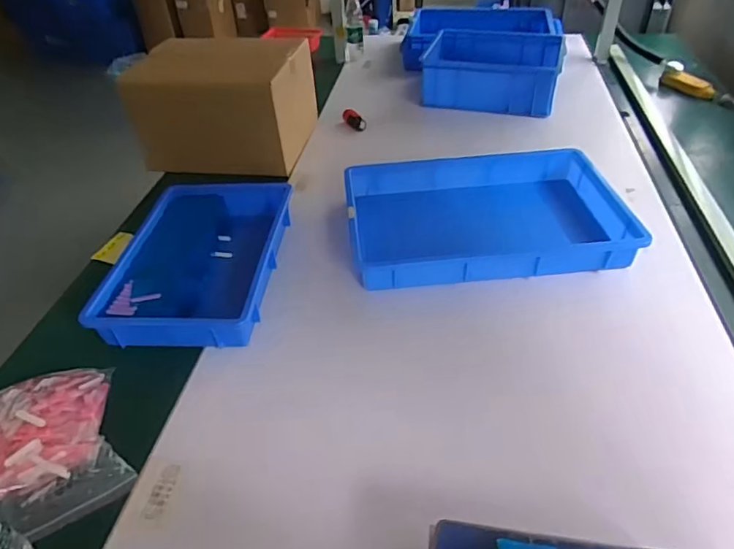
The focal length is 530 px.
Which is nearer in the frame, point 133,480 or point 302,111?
point 133,480

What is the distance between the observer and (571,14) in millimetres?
2132

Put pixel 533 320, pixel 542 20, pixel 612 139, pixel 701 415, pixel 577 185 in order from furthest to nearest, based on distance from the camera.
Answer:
pixel 542 20
pixel 612 139
pixel 577 185
pixel 533 320
pixel 701 415

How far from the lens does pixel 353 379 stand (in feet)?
3.132

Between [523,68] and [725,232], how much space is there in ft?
2.353

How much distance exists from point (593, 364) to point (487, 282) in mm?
246

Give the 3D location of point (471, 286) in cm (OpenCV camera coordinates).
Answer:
(21.2, 2.4, 106.8)

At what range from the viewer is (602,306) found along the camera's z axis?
104.5 centimetres

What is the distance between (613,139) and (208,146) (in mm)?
1084

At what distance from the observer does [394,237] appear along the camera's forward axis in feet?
4.160

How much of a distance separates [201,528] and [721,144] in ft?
5.606

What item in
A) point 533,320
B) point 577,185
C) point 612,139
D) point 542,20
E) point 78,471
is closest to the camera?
point 78,471

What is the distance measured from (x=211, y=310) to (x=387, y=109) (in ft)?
3.200

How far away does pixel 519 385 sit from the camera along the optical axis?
0.970 meters

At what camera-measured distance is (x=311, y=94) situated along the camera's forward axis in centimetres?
152.1

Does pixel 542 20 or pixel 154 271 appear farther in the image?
pixel 542 20

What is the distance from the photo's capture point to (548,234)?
1136 mm

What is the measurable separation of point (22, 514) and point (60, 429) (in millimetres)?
115

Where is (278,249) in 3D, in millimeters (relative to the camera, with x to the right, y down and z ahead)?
(-186, -53, 1106)

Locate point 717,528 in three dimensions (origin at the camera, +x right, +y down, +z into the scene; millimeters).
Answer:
(457, 331, 690)

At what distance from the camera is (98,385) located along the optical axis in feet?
2.797

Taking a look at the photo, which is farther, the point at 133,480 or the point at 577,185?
the point at 577,185

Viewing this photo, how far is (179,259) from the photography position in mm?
1092
